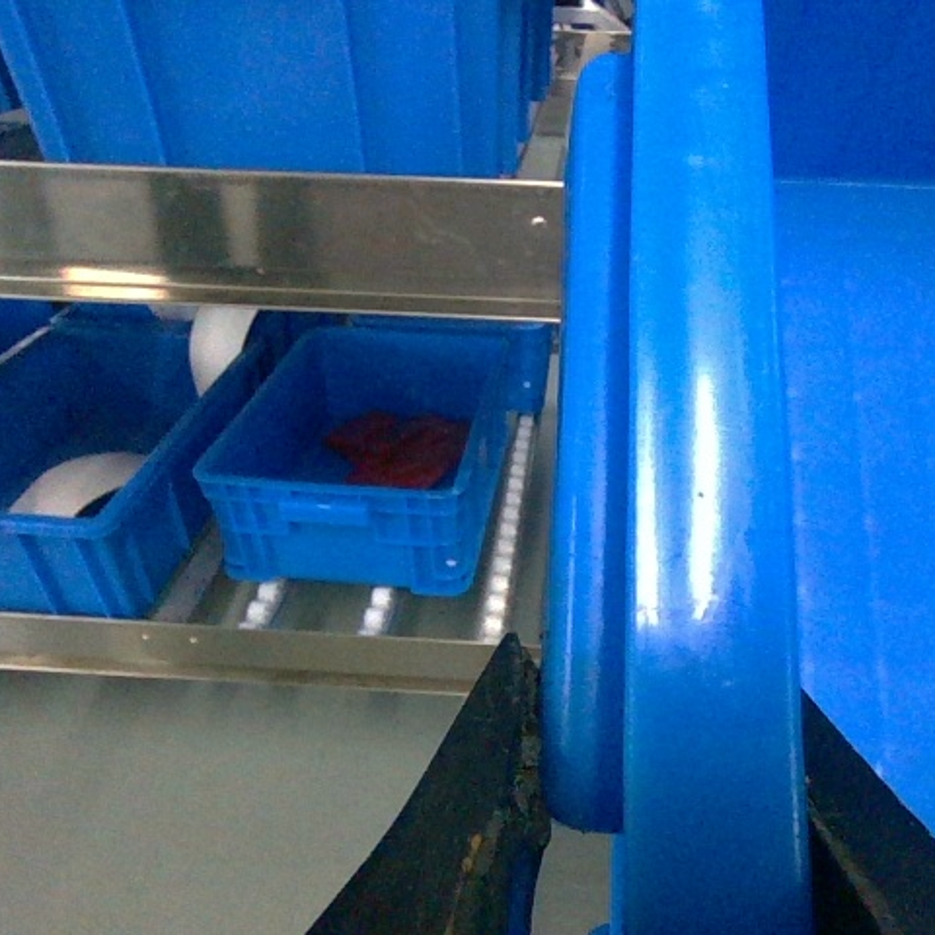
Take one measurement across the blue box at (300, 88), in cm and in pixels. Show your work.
Real size ~ 33.3 cm
Endpoints: (20, 88), (524, 88)
Apparent size = 524 - 20 = 504 px
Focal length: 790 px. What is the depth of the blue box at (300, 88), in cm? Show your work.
Distance = focal length * real size / apparent size = 790 * 33.3 / 504 = 52.2 cm
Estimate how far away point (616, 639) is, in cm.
7.6
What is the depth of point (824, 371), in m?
0.252
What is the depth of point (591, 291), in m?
0.089
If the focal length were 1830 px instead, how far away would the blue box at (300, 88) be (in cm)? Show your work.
Distance = focal length * real size / apparent size = 1830 * 33.3 / 504 = 120.9 cm
